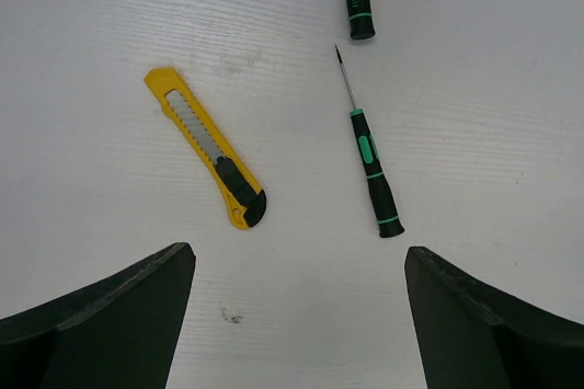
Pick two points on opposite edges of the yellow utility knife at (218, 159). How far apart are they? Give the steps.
Real size ≈ 12.6 cm
Edges: (163, 68), (257, 223)
Apparent size = √((257 − 163)² + (223 − 68)²) = 181 px
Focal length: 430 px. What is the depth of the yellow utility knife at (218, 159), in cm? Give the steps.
Depth = focal length × real size / apparent size = 430 × 12.6 / 181 = 29.9 cm
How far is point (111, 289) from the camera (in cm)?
9.9
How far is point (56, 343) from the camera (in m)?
0.072
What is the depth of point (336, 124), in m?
0.318
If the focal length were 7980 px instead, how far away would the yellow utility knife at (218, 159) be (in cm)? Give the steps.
Depth = focal length × real size / apparent size = 7980 × 12.6 / 181 = 555.5 cm
